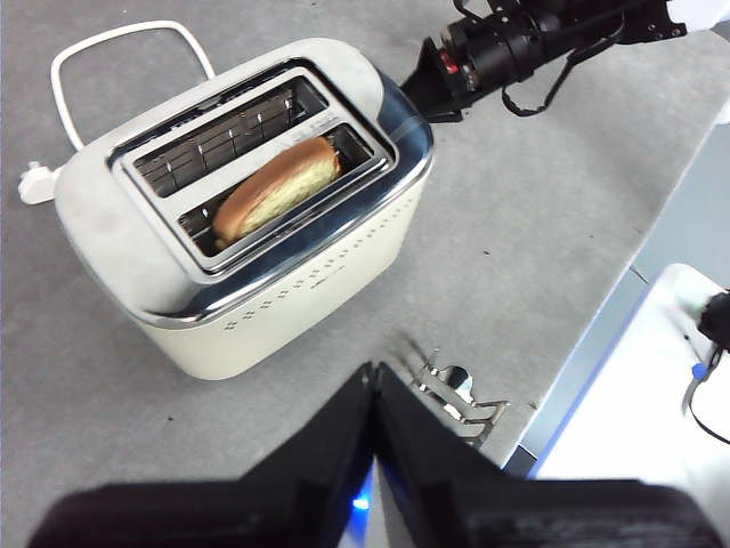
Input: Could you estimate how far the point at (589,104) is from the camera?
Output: 0.661 m
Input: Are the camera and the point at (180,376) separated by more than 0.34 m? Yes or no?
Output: yes
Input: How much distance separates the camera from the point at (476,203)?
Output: 0.582 m
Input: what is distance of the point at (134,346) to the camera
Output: 0.476 m
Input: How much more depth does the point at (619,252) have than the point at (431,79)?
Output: 0.083 m
